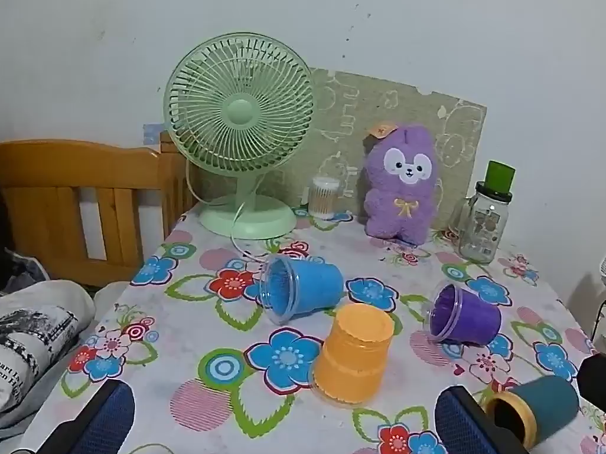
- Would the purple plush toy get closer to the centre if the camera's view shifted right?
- Yes.
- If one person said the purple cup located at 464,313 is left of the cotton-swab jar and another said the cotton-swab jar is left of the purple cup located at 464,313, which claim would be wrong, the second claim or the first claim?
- The first claim.
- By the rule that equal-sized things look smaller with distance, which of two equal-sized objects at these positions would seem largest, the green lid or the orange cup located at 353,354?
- The orange cup.
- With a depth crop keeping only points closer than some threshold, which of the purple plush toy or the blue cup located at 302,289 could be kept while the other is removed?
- The blue cup.
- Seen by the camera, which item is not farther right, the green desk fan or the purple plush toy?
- The green desk fan.
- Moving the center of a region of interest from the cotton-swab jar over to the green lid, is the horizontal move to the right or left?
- Right.
